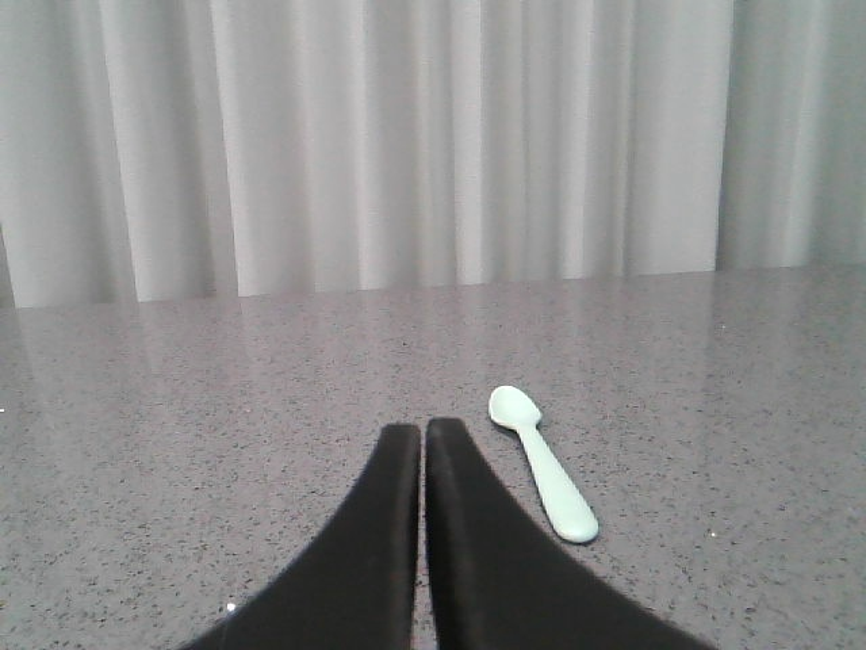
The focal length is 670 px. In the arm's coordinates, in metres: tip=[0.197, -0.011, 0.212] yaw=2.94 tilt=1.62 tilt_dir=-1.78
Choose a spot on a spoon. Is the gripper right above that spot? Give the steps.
Spoon: at (516, 412)
Going straight down, the gripper lands: below the image
Gap right in the image ≈ 0.066 m
Gap up in the image ≈ 0.279 m
Image right, in the arm's axes = (cos(yaw), sin(yaw)) = (cos(2.94), sin(2.94)) = (-0.980, 0.200)
Image up, in the arm's axes = (-sin(yaw), cos(yaw)) = (-0.200, -0.980)
Move = gap right × image right + gap up × image up = 0.066 × (-0.980, 0.200) + 0.279 × (-0.200, -0.980) = (-0.120, -0.260) m
Target = tip + move = (0.197, -0.011) + (-0.120, -0.260) = (0.077, -0.271) m
Length of the move = √((-0.120)² + (-0.260)²) = 0.286 m
Lined up (within 0.02 m)? 0.286 ≥ 0.02, so no
